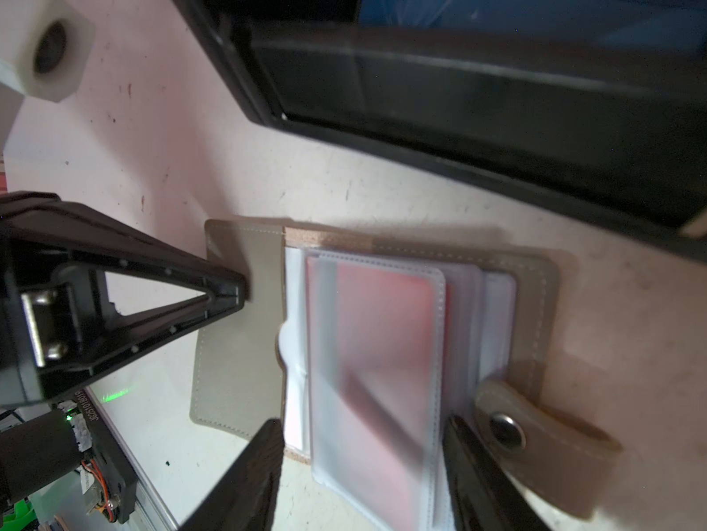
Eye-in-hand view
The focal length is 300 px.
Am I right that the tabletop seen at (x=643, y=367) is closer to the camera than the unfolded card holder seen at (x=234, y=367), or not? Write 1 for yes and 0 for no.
1

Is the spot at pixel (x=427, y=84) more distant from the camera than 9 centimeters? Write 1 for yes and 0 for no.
0

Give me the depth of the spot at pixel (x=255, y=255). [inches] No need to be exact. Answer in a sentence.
The camera sees the spot at pixel (x=255, y=255) at a depth of 6 inches.

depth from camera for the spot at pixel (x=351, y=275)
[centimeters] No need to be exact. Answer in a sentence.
The range from the camera to the spot at pixel (x=351, y=275) is 10 centimeters.

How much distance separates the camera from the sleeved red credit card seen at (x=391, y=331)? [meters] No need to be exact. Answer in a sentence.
The range from the camera to the sleeved red credit card seen at (x=391, y=331) is 0.10 meters.

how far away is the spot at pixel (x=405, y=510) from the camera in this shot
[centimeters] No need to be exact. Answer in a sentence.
The depth of the spot at pixel (x=405, y=510) is 11 centimeters.

